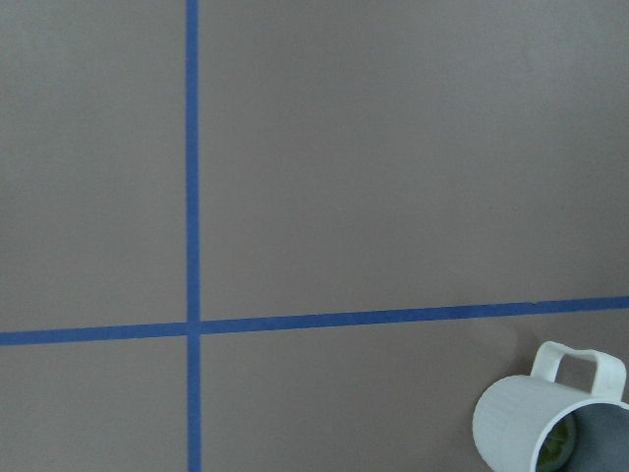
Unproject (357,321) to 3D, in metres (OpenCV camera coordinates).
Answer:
(0.031, 0.061, 0.337)

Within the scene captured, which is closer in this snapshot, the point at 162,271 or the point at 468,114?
the point at 162,271

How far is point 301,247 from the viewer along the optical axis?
33.9cm

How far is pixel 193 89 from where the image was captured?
0.345 meters

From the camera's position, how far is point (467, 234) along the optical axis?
0.348 metres

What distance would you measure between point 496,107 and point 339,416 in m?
0.264

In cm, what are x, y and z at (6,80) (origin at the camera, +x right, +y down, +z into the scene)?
(-22.9, -11.8, 33.8)

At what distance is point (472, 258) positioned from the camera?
0.346 m

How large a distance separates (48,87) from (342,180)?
0.753 feet

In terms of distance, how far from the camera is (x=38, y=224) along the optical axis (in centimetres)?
33.0

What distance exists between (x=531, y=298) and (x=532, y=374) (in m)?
0.056

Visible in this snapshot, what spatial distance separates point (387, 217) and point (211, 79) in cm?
17.0

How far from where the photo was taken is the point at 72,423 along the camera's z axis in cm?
31.8

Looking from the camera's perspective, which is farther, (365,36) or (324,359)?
(365,36)

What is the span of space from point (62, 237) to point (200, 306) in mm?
111

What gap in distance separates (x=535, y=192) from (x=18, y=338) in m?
0.396

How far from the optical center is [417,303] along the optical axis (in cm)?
34.1

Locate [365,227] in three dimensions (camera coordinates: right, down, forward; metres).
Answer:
(0.038, -0.008, 0.344)

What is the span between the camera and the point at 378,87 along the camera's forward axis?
0.354 meters

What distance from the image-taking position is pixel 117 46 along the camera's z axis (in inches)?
13.57

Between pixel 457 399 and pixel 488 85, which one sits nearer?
pixel 457 399
